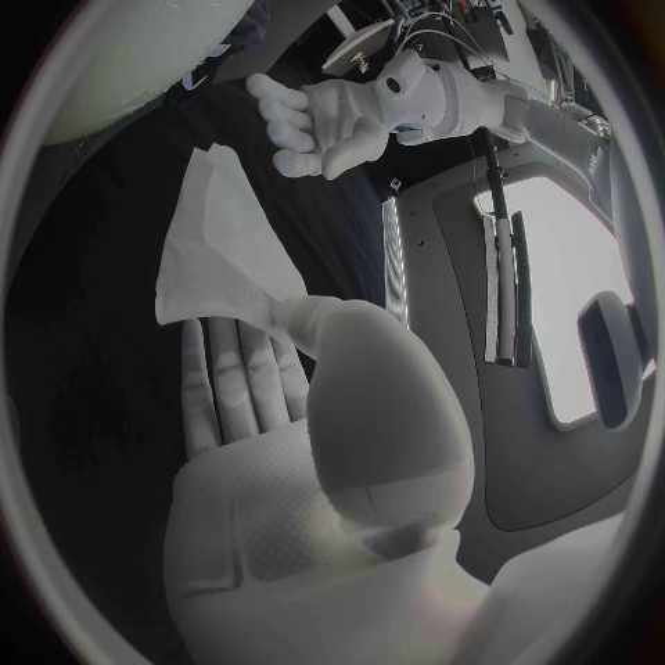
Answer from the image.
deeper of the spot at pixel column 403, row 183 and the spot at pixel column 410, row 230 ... The spot at pixel column 403, row 183.
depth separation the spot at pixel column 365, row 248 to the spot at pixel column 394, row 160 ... 50 centimeters.
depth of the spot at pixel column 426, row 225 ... 181 centimeters.
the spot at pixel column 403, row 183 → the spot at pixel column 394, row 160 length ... 31 centimeters.
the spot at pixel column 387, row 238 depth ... 203 centimeters.
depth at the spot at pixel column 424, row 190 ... 201 centimeters.
